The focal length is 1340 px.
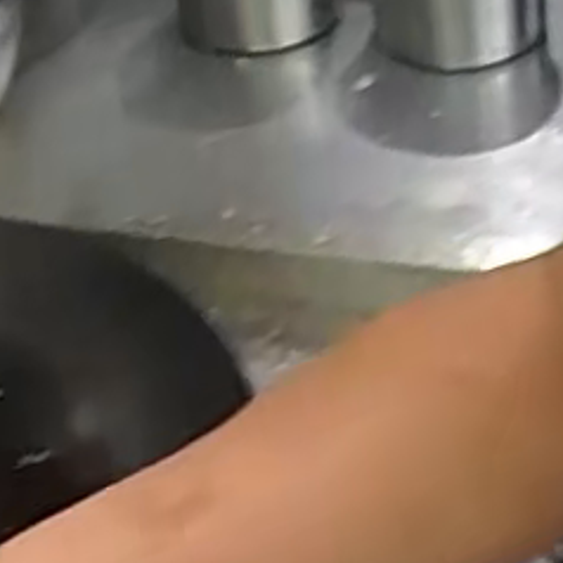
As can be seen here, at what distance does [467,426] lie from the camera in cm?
41.6

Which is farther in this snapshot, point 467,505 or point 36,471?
point 36,471

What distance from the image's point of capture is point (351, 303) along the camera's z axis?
1081mm

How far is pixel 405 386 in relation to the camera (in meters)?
0.420

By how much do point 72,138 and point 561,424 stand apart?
2.833 feet

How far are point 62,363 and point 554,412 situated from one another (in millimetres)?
477

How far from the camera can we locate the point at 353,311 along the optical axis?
3.526ft

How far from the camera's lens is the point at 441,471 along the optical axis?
0.415 meters

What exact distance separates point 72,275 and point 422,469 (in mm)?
503

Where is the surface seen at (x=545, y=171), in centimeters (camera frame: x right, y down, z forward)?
(20.9, -8.7, 105.3)

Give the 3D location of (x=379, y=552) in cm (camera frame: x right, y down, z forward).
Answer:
(3.0, 8.1, 41.5)

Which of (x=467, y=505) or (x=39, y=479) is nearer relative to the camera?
(x=467, y=505)

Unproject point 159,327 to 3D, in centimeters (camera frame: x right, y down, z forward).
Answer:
(-7.7, 2.8, 86.9)

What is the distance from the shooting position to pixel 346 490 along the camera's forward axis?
0.413 metres

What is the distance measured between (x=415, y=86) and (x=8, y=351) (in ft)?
1.578

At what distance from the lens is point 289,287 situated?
3.505 ft

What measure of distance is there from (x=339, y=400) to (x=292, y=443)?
19 mm

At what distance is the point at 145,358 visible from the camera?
85.1cm

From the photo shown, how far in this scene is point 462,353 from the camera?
420mm

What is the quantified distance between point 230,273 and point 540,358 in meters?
0.651

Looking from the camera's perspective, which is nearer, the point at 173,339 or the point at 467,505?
the point at 467,505
